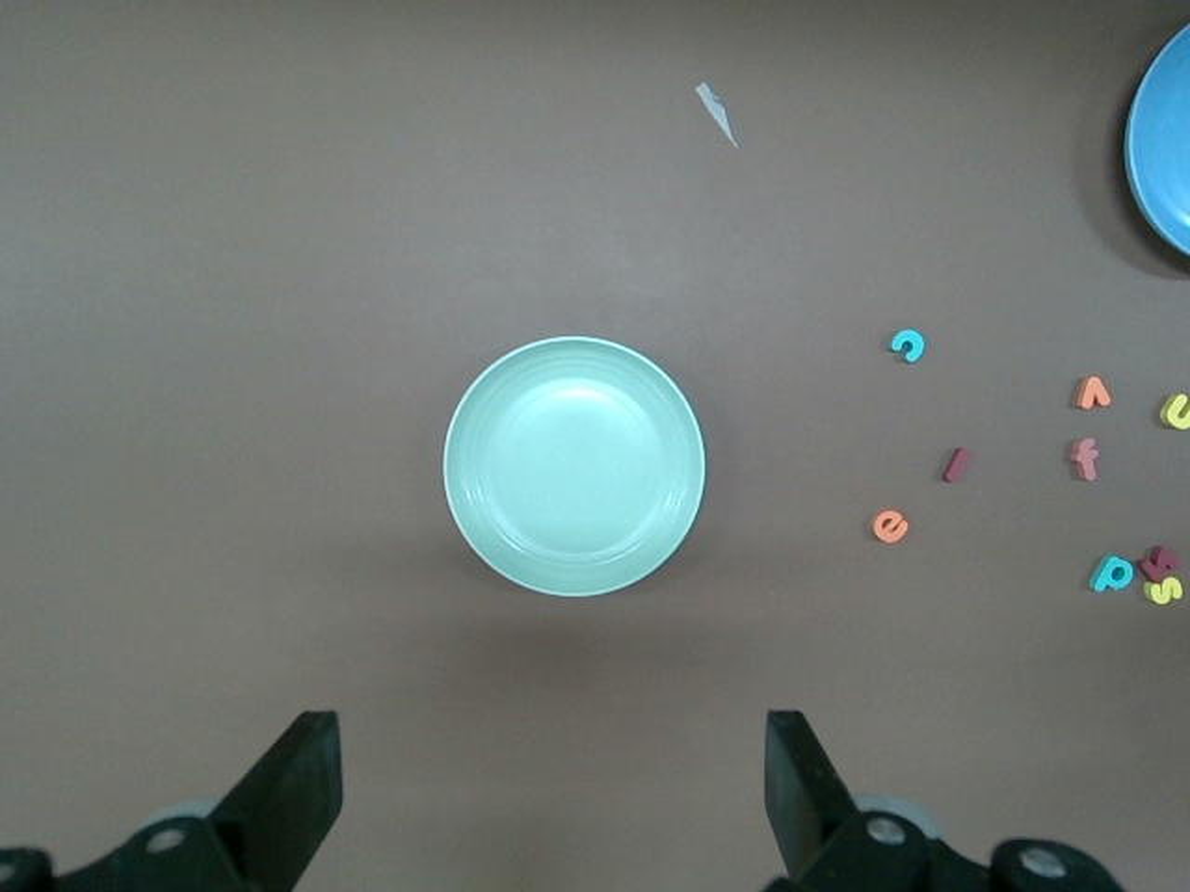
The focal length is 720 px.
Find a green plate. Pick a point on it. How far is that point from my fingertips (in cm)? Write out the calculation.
Where the fingertips would meet: at (555, 726), depth: about 16.4 cm
Green plate: at (571, 463), depth: about 56.0 cm
Ahead = object depth - fingertip depth = 56.0 - 16.4 = 39.6 cm
Right of the fingertips: about -1.2 cm
Down from the fingertips: about -5.5 cm
Straight-line distance = sqrt(ahead^2 + right^2 + down^2) = sqrt(39.6^2 + (-1.2)^2 + (-5.5)^2) = 40.0 cm
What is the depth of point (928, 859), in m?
0.10
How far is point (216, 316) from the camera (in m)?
0.56
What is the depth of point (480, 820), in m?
0.60
